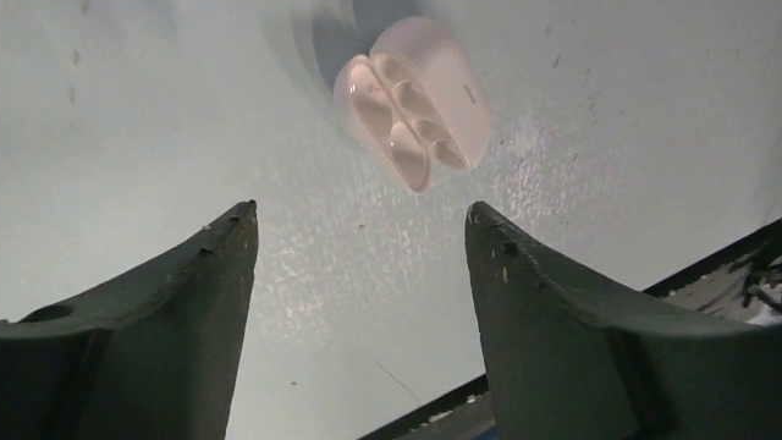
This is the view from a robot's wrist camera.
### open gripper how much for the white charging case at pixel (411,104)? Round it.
About 5 cm.

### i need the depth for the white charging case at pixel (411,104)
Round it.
About 19 cm.

